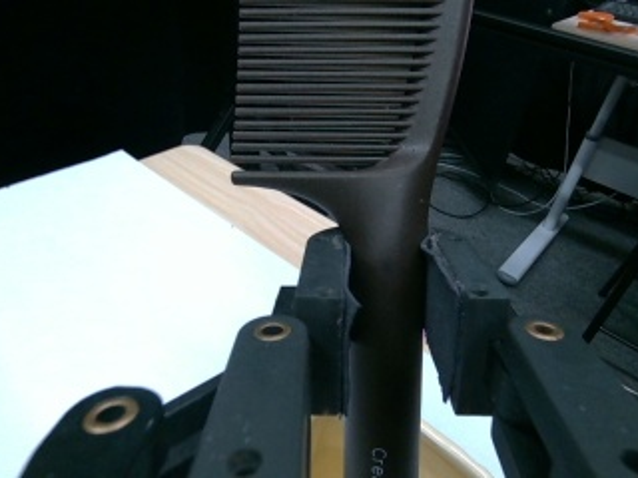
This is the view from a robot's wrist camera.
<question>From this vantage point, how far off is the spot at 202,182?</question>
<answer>50.6 centimeters.</answer>
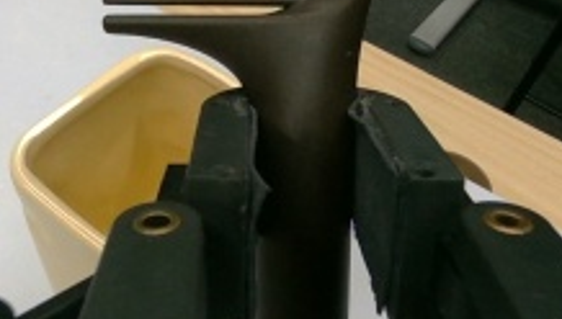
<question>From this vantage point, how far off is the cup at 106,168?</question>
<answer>23.4 centimeters.</answer>
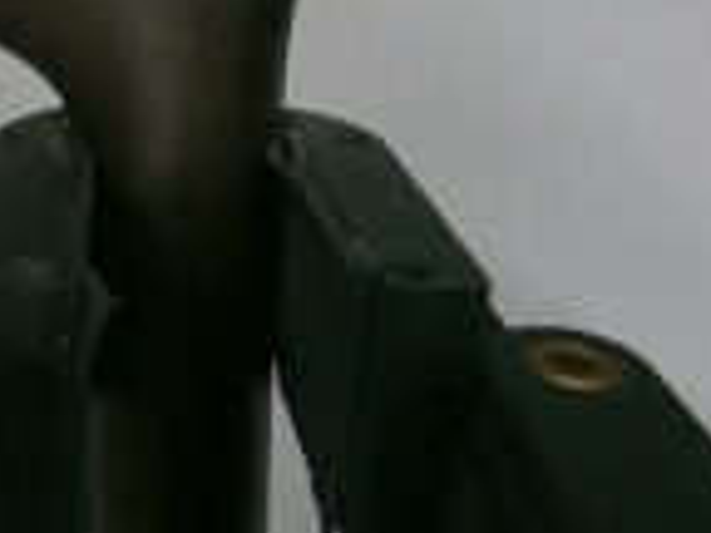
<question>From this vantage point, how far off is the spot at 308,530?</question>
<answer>17.4 centimeters.</answer>
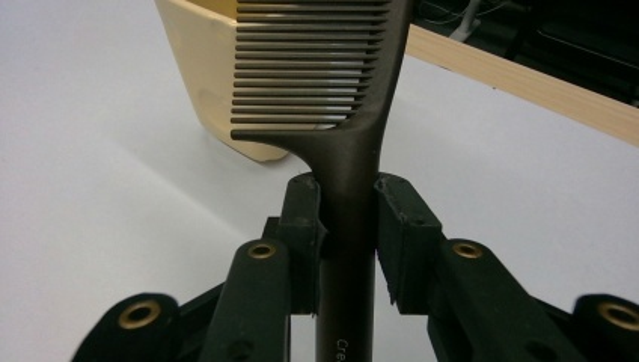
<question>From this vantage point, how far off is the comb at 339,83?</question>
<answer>8.3 centimeters.</answer>
